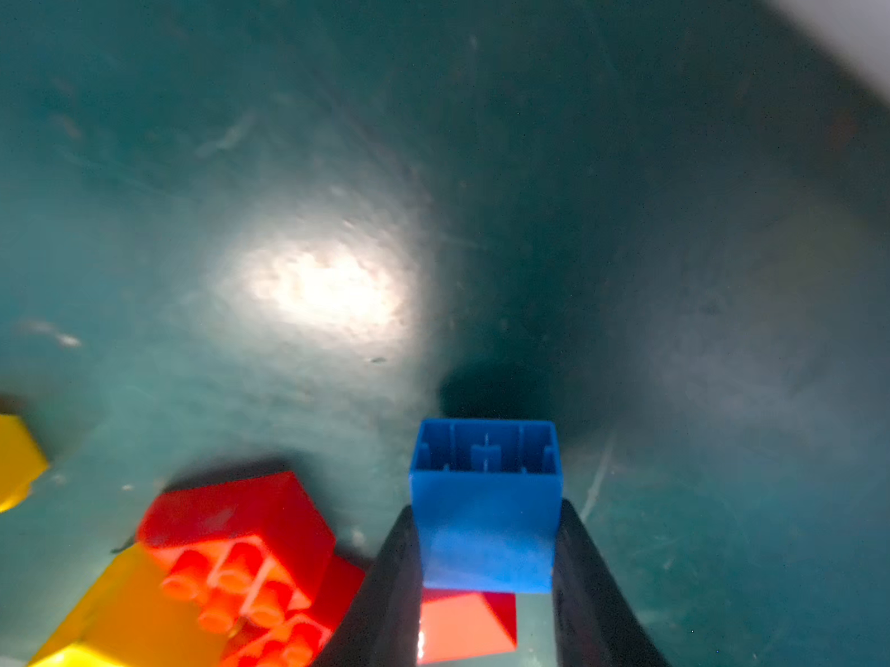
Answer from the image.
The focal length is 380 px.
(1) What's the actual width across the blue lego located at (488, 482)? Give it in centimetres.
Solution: 3.2 centimetres
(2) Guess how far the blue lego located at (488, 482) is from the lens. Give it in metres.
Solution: 0.079 metres
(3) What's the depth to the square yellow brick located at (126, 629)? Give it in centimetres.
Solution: 10.1 centimetres
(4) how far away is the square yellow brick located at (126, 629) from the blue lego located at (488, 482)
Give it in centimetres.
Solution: 10.9 centimetres
